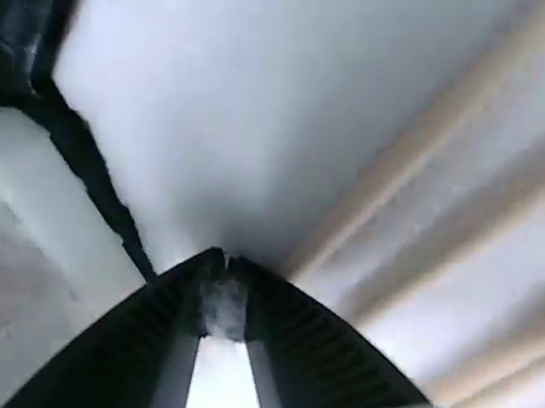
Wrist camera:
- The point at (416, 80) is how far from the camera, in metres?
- 0.106 metres.
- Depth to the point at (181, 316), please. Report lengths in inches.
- 4.2 inches.
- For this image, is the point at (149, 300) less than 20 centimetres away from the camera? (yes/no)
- Yes.
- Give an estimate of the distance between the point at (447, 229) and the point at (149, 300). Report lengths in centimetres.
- 6.6 centimetres.
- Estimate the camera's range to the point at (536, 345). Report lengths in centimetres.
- 13.6 centimetres.
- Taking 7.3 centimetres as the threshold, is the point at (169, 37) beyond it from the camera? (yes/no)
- Yes.
